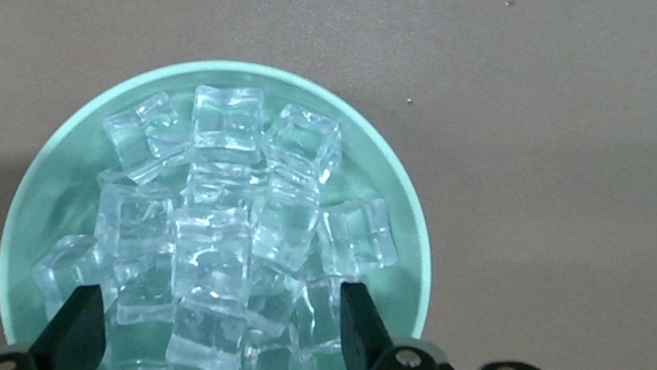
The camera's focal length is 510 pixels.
What left-right shift would put the TCP in line with the bowl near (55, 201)?
1. left 5.3 centimeters
2. right 5.3 centimeters

1

How far must the jaws travel forward to reach the level of the ice near (354, 227)?
1. 1.3 centimeters
2. 2.7 centimeters

1

What lateral and vertical jog brings the TCP onto the line toward the ice near (354, 227)?
1. right 4.5 centimeters, down 2.1 centimeters
2. left 4.5 centimeters, up 2.1 centimeters
3. left 4.5 centimeters, down 2.1 centimeters
4. right 4.5 centimeters, up 2.1 centimeters

4

